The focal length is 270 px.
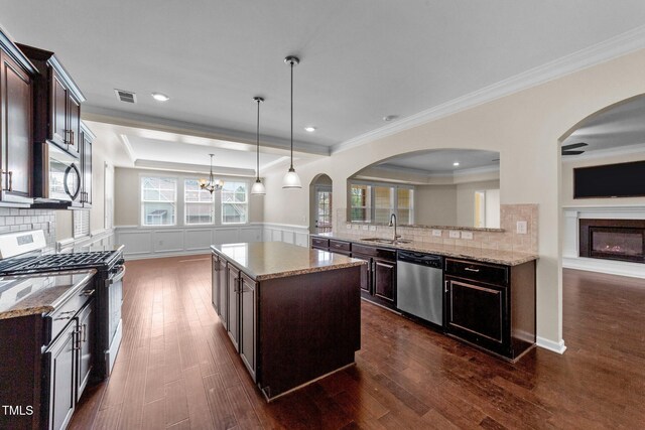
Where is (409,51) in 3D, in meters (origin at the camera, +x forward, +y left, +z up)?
(2.26, -0.74, 1.39)

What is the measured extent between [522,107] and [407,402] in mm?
2915

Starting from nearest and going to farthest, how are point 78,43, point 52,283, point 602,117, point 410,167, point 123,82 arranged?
point 52,283 < point 78,43 < point 123,82 < point 602,117 < point 410,167

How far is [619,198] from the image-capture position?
5211 millimetres

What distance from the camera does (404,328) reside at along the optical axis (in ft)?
9.87

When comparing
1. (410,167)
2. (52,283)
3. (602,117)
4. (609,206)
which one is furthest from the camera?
(410,167)

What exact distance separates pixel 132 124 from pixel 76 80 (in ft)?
3.06

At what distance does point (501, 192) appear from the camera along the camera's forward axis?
2.88 m

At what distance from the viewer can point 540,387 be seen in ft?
6.57

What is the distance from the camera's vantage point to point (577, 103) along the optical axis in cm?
235

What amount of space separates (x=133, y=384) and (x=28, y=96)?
2.19 metres

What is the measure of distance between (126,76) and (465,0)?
2.98 metres

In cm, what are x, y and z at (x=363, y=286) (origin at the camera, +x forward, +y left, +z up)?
(389, -60, -105)

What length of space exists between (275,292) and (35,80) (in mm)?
2247

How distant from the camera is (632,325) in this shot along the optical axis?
3.03 metres

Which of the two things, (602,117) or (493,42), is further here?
(602,117)

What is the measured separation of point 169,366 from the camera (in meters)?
2.29

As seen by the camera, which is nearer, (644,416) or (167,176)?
(644,416)

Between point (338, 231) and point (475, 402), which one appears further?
point (338, 231)

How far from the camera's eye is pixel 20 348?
1.25 m

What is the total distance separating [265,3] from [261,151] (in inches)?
139

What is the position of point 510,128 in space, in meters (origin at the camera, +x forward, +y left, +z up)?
(2.79, -1.97, 0.91)

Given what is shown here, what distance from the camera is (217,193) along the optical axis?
8406mm
